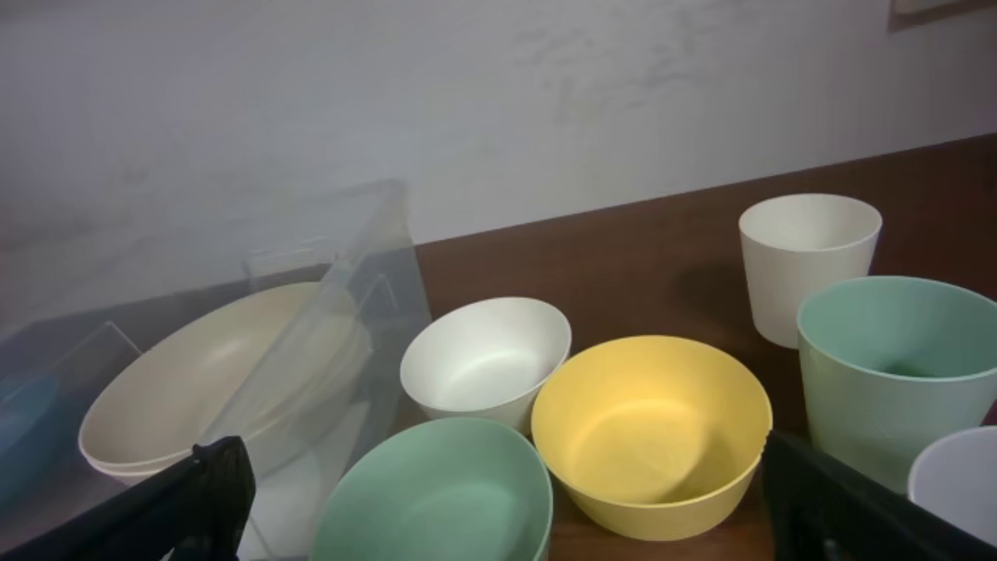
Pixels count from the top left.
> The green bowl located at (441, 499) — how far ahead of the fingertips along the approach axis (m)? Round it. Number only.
0.14
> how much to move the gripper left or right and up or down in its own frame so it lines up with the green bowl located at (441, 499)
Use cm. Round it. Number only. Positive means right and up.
-3, -17
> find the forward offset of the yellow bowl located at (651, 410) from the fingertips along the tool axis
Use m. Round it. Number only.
0.18
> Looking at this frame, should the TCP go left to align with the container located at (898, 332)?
no
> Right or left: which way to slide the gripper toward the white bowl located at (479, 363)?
left
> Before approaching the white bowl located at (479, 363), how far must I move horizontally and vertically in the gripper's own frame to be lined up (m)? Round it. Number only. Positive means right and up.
-0.01, -0.16
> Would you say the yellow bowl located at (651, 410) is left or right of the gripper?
right
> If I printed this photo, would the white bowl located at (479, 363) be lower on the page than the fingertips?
no
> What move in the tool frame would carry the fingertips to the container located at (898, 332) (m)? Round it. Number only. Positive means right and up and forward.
0.21, -0.06, 0.15
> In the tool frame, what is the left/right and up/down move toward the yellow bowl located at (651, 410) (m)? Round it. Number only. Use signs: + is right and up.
0.10, -0.14
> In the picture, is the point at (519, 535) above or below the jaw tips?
below
